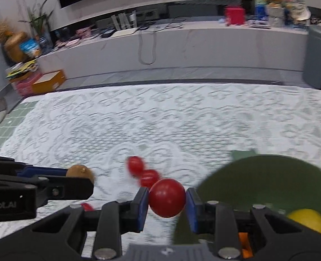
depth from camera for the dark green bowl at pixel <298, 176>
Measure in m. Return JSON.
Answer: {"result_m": 0.20}
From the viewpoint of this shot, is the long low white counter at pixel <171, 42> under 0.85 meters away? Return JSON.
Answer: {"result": false}
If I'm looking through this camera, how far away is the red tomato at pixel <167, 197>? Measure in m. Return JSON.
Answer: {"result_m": 0.13}
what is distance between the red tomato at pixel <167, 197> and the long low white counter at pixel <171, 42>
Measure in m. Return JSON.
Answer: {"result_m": 1.52}
